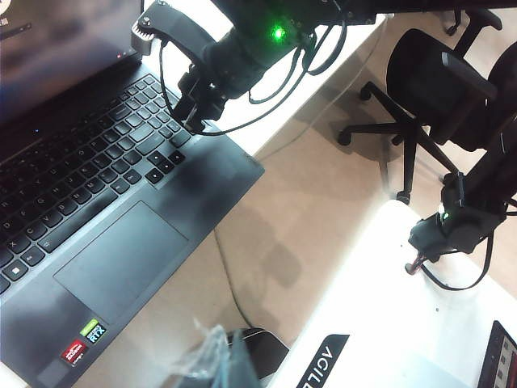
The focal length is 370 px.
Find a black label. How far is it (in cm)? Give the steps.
Location: (324, 361)
Edge pixels: (314, 357), (333, 367)
Span in pixels = √((333 − 314)² + (367 − 357)²) = 21 px
True span ≈ 2.6 cm
Distance from the camera = focal length × true span ÷ span in pixels = 370 × 2.6 ÷ 21 = 45.8 cm
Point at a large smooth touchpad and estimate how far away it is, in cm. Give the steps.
Location: (114, 270)
Edge pixels: (82, 300), (160, 217)
Span in pixels = √((160 − 82)² + (300 − 217)²) = 114 px
True span ≈ 11.8 cm
Distance from the camera = focal length × true span ÷ span in pixels = 370 × 11.8 ÷ 114 = 38.3 cm
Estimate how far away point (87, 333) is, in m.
0.353
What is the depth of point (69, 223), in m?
0.391
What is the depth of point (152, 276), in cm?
40.0
